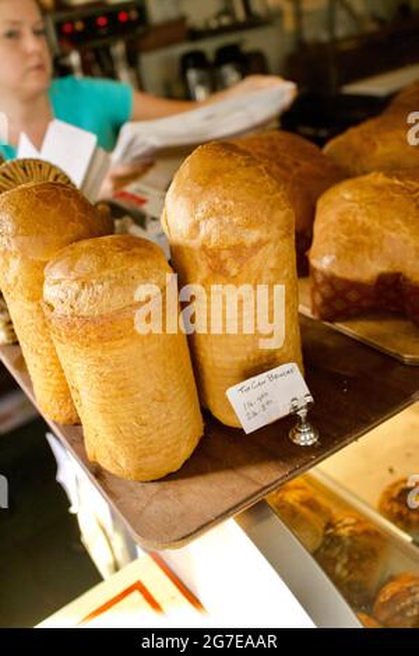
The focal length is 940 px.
How far does the camera sit from the metal card holder near (303, 423)? (in inches) A rough figure will do. -> It's 30 inches away.
what depth is point (391, 489) at
(in inches) A rough figure will do. -> It's about 34 inches away.
Which one is closer up, the price card holder near (275, 402) or point (307, 205)? -> The price card holder near (275, 402) is nearer the lens.
Can you tell how far the baked good near (226, 260) is from the camera? (in inches) A rough figure will do. -> Around 28 inches.
Estimate the distance between the camera and point (270, 390). (in inches) A rough figure will do. -> Its depth is about 30 inches.
How far away does point (138, 362) sit from the point where this was shot? (in inches) A rough figure will do. -> The camera is 28 inches from point (138, 362).
If I drew a straight line from the metal card holder near (303, 423) to the price card holder near (275, 402), how long would it be? (in inches) A rough figure will do. -> I get 1 inch.
